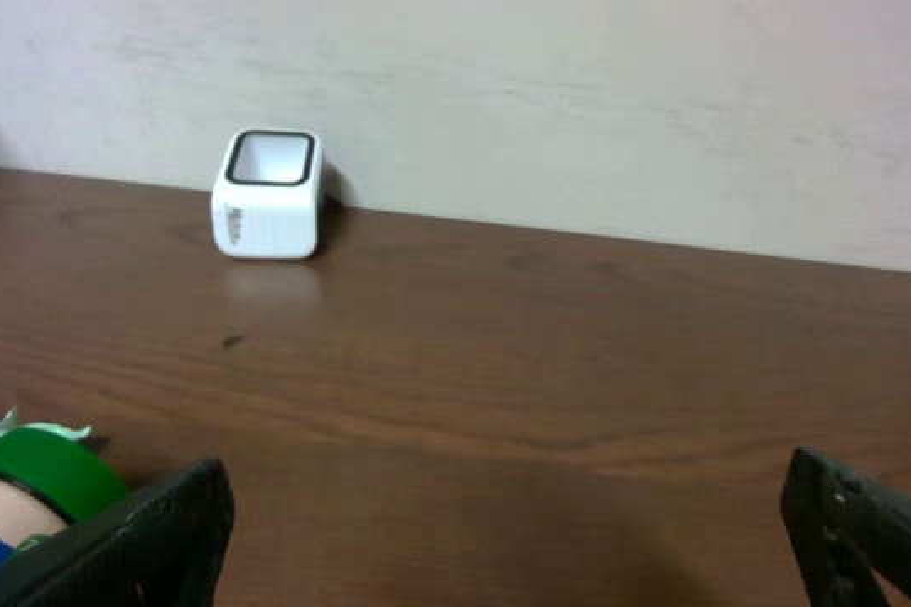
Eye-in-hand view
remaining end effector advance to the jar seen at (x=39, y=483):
8.6 centimeters
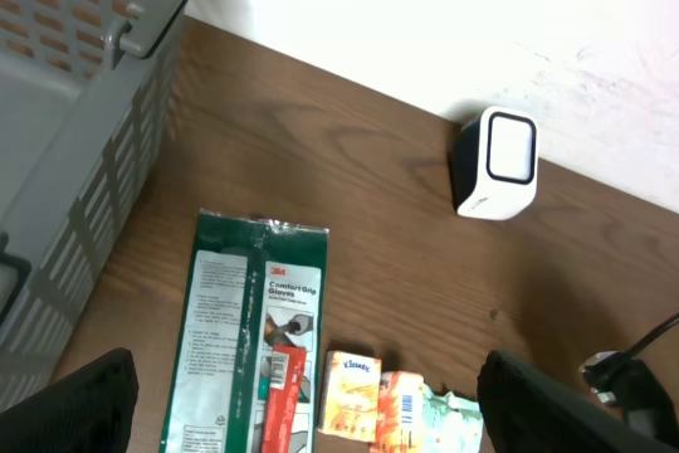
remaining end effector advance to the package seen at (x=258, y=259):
29.5 centimeters
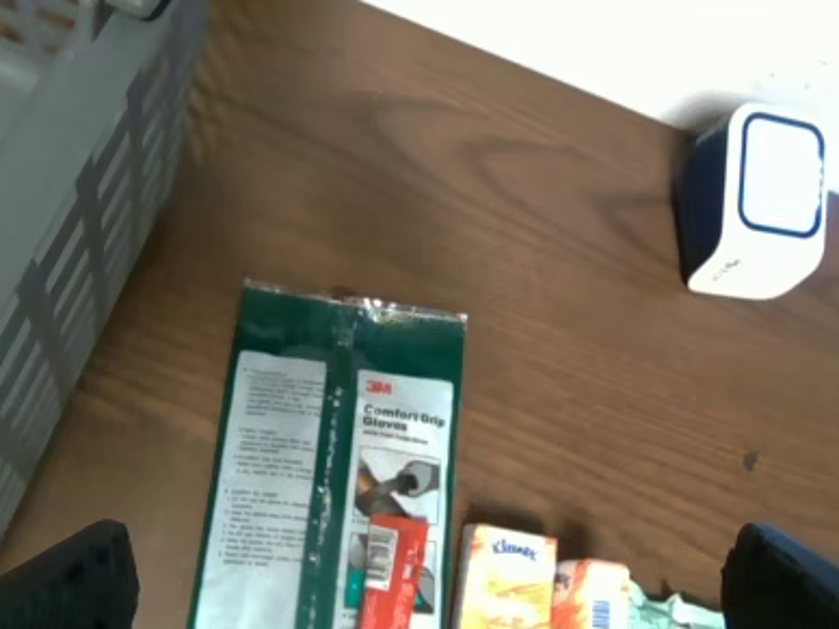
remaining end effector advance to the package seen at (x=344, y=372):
29.2 centimeters
